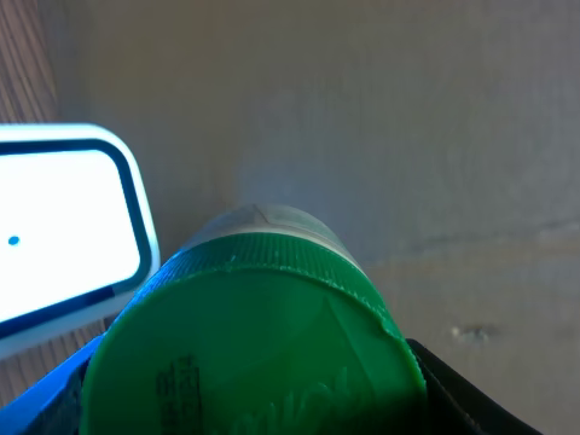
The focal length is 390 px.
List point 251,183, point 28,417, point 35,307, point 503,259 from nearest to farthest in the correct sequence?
point 28,417 → point 35,307 → point 503,259 → point 251,183

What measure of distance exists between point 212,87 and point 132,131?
2.63 inches

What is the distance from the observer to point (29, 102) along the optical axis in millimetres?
238

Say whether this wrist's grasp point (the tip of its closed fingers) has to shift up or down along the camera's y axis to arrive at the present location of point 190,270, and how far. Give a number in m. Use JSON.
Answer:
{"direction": "up", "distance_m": 0.025}

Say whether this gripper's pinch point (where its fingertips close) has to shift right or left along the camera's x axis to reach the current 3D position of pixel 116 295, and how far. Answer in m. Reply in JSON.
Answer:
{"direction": "left", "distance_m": 0.071}

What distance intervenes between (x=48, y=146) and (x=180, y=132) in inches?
3.86

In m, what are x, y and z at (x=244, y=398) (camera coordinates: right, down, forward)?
(-0.008, 0.031, 0.068)

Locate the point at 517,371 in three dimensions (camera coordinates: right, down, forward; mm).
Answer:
(102, 69, 182)

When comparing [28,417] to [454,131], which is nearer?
[28,417]

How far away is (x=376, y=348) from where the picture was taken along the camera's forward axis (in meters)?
0.069

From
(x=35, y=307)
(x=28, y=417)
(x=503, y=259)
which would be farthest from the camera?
(x=503, y=259)

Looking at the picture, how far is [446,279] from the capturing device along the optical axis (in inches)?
7.54

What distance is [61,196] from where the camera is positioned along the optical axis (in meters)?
0.157

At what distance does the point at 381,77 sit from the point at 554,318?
0.446 ft

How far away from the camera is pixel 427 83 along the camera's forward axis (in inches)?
7.63

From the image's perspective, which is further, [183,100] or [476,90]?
[183,100]

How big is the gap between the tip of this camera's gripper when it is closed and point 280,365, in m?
0.029

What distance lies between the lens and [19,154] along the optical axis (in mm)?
147

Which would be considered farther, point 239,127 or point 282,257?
point 239,127

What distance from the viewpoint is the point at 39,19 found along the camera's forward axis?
259mm

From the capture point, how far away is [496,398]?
185 millimetres

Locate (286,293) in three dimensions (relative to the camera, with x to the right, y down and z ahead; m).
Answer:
(-0.001, 0.013, 0.067)

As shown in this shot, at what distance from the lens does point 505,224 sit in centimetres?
18.3

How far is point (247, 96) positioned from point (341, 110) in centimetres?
5.8

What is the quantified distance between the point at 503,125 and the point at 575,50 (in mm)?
40

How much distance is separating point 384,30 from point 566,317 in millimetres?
157

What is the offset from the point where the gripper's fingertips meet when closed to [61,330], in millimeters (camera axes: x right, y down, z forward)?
(-84, 10, 54)
